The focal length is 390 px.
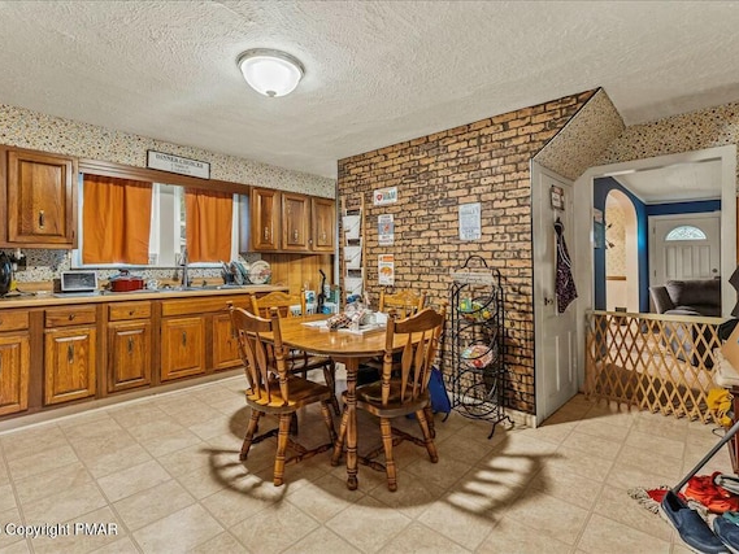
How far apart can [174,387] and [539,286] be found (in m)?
3.35

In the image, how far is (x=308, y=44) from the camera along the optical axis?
2.20 m

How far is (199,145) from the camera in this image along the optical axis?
4.10 m

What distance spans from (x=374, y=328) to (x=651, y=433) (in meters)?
2.10

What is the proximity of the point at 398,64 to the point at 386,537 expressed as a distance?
8.37 ft

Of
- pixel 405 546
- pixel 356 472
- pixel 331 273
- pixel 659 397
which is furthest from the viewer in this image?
pixel 331 273

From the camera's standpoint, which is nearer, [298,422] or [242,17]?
[242,17]

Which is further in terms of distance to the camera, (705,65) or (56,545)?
(705,65)

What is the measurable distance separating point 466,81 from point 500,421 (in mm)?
2416

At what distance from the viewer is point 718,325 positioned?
300cm

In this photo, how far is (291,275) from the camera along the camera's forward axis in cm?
521

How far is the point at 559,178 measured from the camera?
3.35 m

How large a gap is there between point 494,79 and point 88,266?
12.5ft

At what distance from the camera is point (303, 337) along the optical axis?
2386 mm

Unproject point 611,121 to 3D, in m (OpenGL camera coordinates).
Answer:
(1.91, 1.24, -3.13)

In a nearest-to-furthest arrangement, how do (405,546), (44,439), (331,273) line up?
1. (405,546)
2. (44,439)
3. (331,273)

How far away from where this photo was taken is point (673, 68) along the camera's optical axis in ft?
7.94

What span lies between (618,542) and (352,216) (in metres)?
3.41

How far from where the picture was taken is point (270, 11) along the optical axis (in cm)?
191

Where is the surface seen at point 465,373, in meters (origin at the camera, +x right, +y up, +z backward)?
(0.83, -0.84, -3.42)

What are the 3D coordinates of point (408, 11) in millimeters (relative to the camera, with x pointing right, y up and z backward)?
(189, 1299, -1918)

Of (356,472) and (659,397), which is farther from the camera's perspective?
(659,397)

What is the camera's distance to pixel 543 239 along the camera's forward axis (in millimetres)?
3062
